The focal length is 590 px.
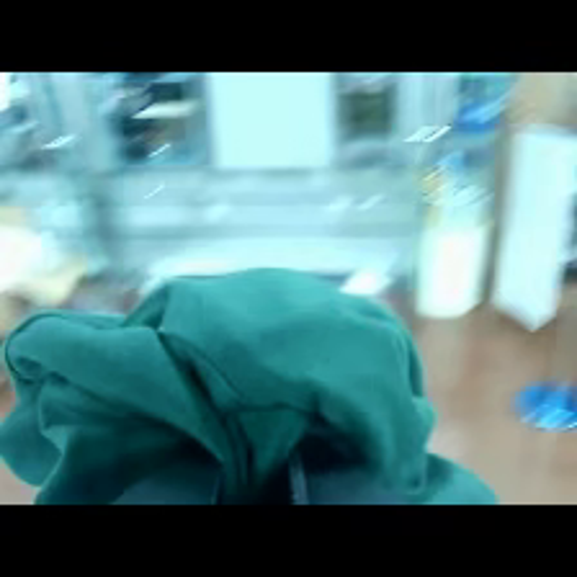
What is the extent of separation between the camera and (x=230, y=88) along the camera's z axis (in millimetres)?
2291

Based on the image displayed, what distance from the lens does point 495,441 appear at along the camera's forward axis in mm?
870

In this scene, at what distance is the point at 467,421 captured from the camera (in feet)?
2.990

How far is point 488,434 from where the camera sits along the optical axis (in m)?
0.883

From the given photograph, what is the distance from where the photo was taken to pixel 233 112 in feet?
7.618

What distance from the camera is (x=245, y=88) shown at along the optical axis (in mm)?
2295
